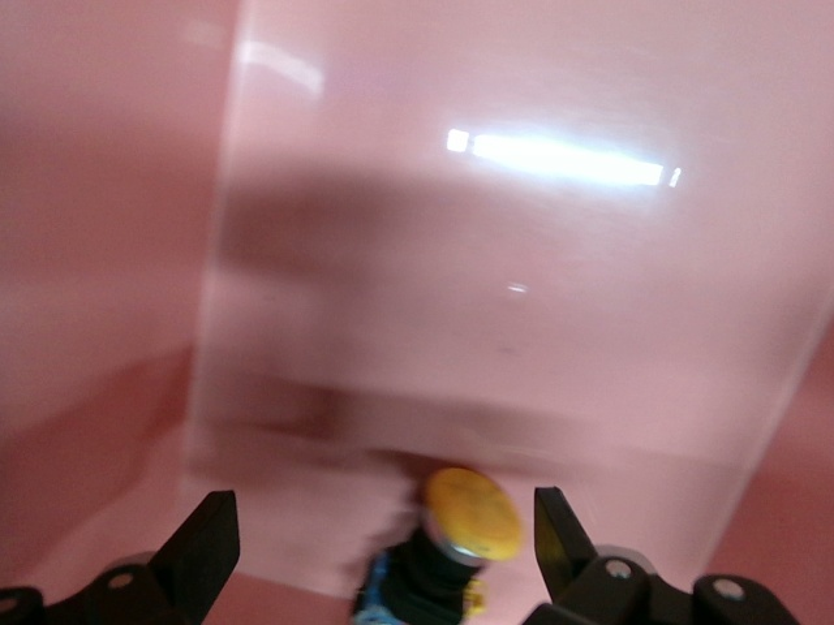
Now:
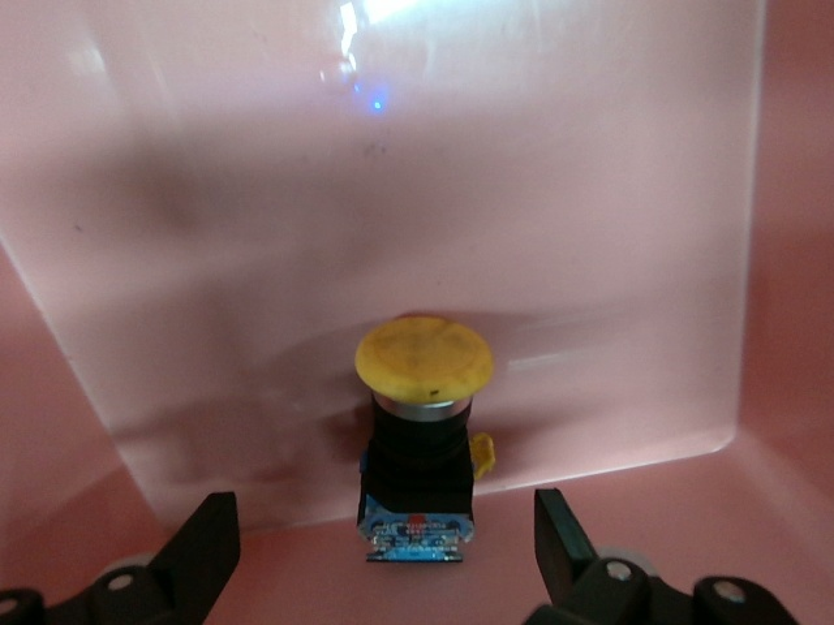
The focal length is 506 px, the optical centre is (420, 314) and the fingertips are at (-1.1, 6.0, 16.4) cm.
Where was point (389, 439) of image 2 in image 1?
[418, 558]
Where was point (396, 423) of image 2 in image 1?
[429, 549]
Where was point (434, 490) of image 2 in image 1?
[430, 611]
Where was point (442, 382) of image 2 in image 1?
[486, 537]
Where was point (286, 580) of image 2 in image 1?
out of view
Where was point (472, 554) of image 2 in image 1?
out of view
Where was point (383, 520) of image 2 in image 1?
[379, 619]
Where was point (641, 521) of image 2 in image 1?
out of view
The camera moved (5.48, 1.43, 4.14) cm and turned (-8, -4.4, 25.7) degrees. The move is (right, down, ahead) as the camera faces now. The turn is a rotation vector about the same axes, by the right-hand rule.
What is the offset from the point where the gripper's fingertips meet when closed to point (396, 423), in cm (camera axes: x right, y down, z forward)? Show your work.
Same point in image 1: (429, 549)
Lens distortion: small
Corrected for the turn = (429, 549) rotated by (8, 4.4, -25.7) degrees = (548, 438)
Parallax in x = 548 - 396 = 152 px
Pixels from centre = 548 - 420 = 128 px
Depth = (focal length · move right - pixels from centre · move ahead) / parallax = (506 · 5.48 - 128 · 4.14) / 152 = (2772.88 - 529.92) / 152 = 2242.96 / 152 = 14.8 cm
Right of the camera = (x - centre x) · depth / focal length = (396 - 420) · 14.8 / 506 = -0.7 cm
Down from the camera = (y - centre y) · depth / focal length = (423 - 314) · 14.8 / 506 = 3.2 cm
Offset = (right, down, depth) - fingertips = (-0.7, 3.2, 14.8) - (-1.1, 6.0, 16.4) = (0.4, -2.8, -1.6) cm
Between the fingers? no
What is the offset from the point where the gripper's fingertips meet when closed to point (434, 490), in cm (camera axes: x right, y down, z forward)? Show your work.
Same point in image 1: (430, 611)
Lens distortion: small
Corrected for the turn = (430, 611) rotated by (8, 4.4, -25.7) degrees = (572, 489)
Parallax in x = 572 - 434 = 138 px
Pixels from centre = 572 - 420 = 152 px
Depth = (focal length · move right - pixels from centre · move ahead) / parallax = (506 · 5.48 - 152 · 4.14) / 138 = (2772.88 - 629.28) / 138 = 2143.6 / 138 = 15.5 cm
Right of the camera = (x - centre x) · depth / focal length = (434 - 420) · 15.5 / 506 = 0.4 cm
Down from the camera = (y - centre y) · depth / focal length = (490 - 314) · 15.5 / 506 = 5.4 cm
Offset = (right, down, depth) - fingertips = (0.4, 5.4, 15.5) - (-1.1, 6.0, 16.4) = (1.5, -0.6, -0.9) cm
Between the fingers? yes
